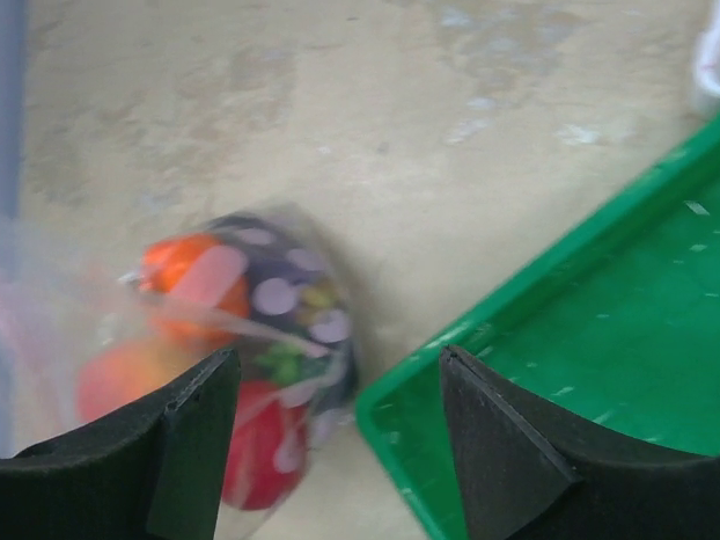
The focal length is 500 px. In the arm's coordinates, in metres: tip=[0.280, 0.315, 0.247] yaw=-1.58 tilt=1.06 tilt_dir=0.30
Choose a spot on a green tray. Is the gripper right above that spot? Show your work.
Green tray: at (655, 326)
Going straight down, the gripper lands at: (500, 368)
Gap right in the image: about 0.095 m
Gap up in the image: about 0.025 m
Image right, in the arm's axes = (cos(yaw), sin(yaw)) = (cos(-1.58), sin(-1.58)) = (-0.009, -1.000)
Image up, in the arm's axes = (-sin(yaw), cos(yaw)) = (1.000, -0.009)
Move = gap right * image right + gap up * image up = 0.095 * (-0.009, -1.000) + 0.025 * (1.000, -0.009) = (0.024, -0.095) m
New position = tip + move = (0.280, 0.315) + (0.024, -0.095) = (0.304, 0.220) m
Length of the move = sqrt(0.024^2 + (-0.095)^2) = 0.098 m
Lined up (within 0.02 m)? 0.098 >= 0.02, so no
